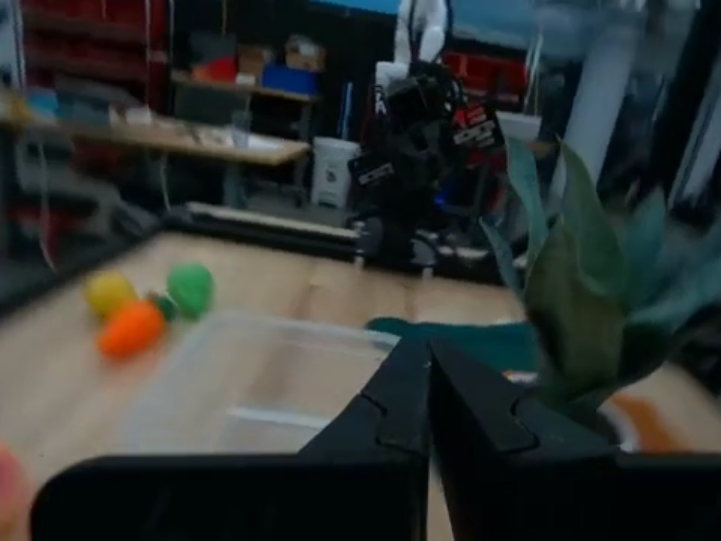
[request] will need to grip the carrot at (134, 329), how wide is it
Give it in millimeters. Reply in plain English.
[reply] For the carrot at (134, 329), the width is 40mm.
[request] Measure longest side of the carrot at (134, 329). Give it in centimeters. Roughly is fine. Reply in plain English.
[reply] Judging from the image, the carrot at (134, 329) is about 6cm long.
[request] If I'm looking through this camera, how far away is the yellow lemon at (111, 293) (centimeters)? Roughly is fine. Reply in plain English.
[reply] The camera is separated from the yellow lemon at (111, 293) by 48cm.
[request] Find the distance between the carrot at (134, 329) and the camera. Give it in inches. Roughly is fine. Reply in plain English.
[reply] The camera sees the carrot at (134, 329) at a depth of 17in.
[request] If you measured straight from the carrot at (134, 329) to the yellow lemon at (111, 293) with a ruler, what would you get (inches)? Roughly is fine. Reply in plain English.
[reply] Measured in 3D, the distance from the carrot at (134, 329) to the yellow lemon at (111, 293) is 3in.
